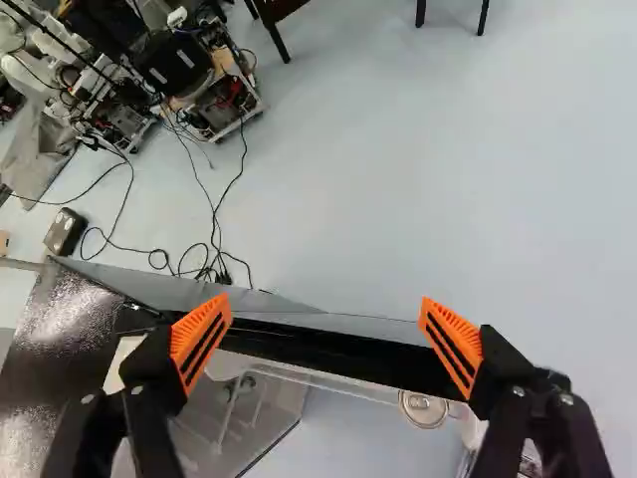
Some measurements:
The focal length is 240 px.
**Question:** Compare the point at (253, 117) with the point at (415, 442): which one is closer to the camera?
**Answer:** the point at (415, 442)

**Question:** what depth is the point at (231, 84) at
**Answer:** ~4.3 ft

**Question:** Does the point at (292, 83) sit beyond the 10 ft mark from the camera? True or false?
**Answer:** false

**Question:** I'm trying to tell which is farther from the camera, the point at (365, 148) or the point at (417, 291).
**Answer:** the point at (365, 148)

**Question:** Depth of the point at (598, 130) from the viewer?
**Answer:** ~3.0 ft

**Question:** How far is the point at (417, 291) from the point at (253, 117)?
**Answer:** ~4.9 ft

